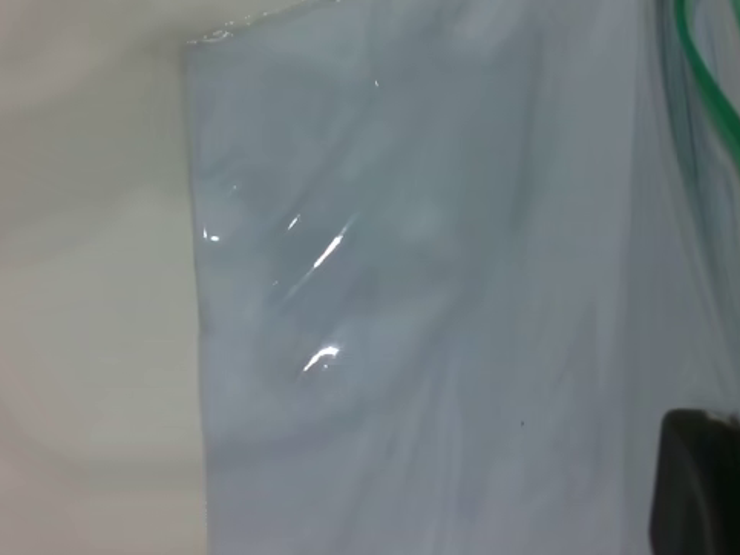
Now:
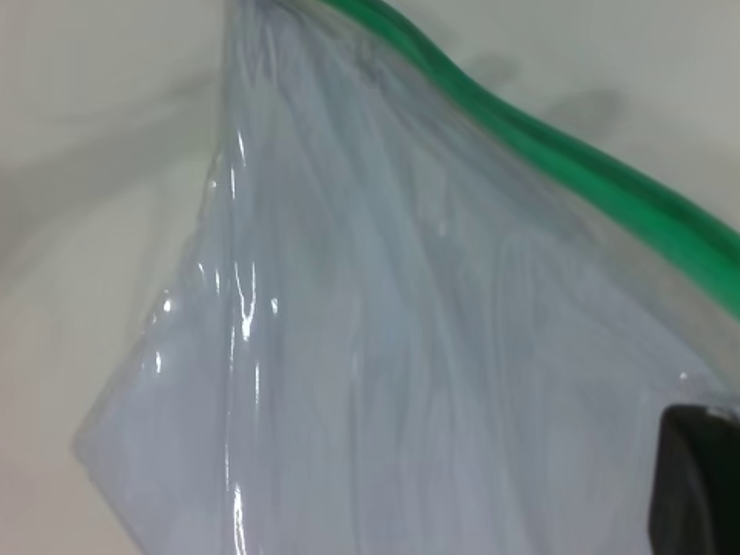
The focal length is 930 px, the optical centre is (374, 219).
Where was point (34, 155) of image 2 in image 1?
out of view
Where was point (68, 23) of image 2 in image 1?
out of view
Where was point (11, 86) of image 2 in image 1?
out of view
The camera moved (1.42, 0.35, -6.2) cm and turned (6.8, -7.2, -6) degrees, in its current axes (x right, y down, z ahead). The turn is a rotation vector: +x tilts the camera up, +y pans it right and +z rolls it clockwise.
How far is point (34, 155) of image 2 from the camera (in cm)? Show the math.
Same point in image 1: out of view, so can't triangulate
Depth by eye: about 52.2 cm
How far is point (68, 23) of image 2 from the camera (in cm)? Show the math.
Same point in image 1: out of view, so can't triangulate
Depth by eye: about 59.4 cm
